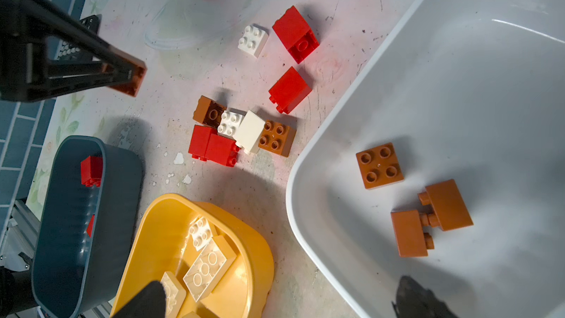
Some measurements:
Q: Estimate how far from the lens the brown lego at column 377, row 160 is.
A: Roughly 0.213 m.
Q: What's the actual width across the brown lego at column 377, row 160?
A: Roughly 0.032 m.
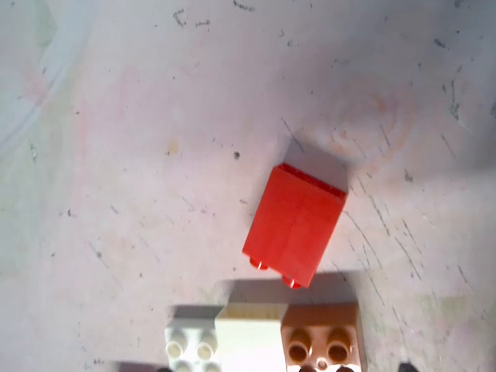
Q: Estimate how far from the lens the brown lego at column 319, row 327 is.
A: Roughly 0.147 m.
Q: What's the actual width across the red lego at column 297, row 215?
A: Roughly 0.031 m.
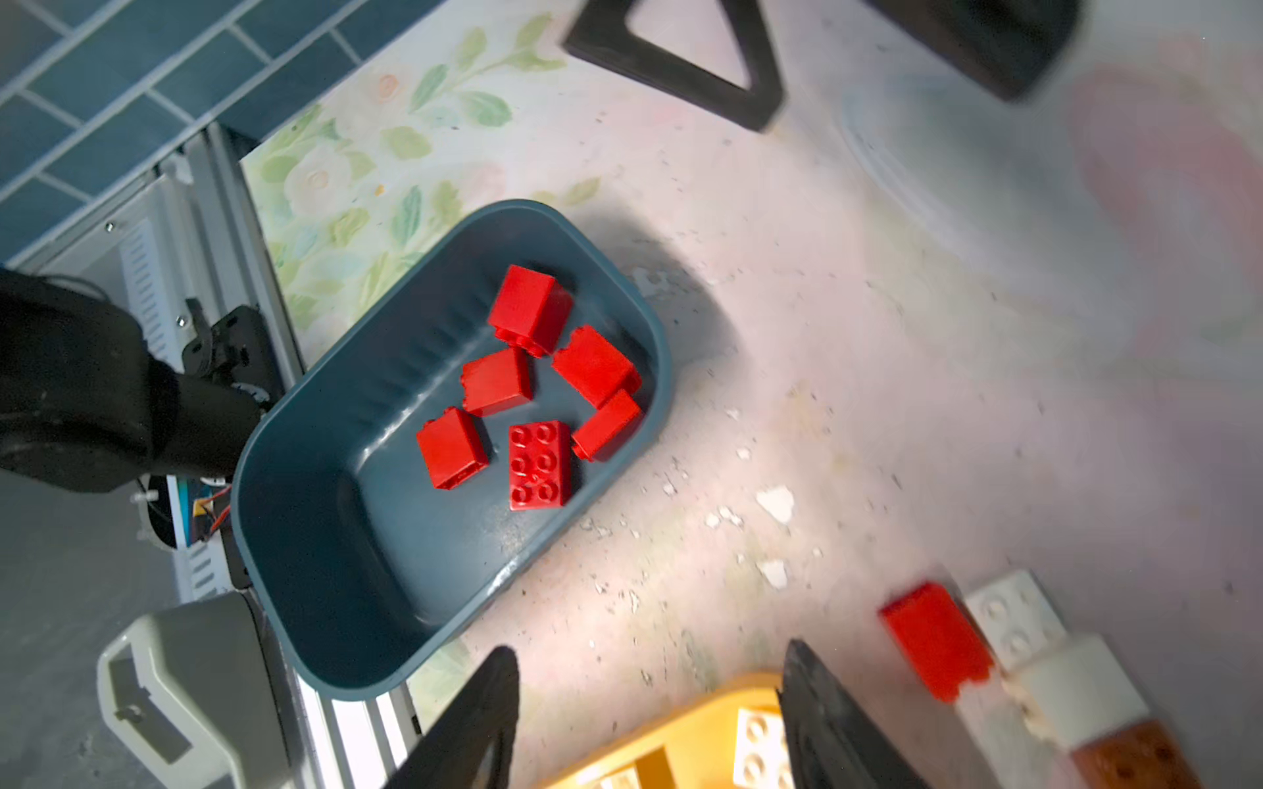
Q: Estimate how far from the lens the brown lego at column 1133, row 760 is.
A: Roughly 0.183 m.
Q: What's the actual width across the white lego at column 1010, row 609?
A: Roughly 0.034 m.
